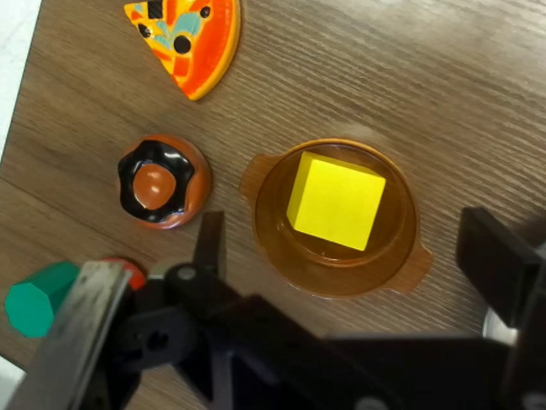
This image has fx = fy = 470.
### need width of the small yellow cube-like block
[cm] Number only.
4.7

### Depth reading at the small yellow cube-like block? [cm] Number only.
24.9

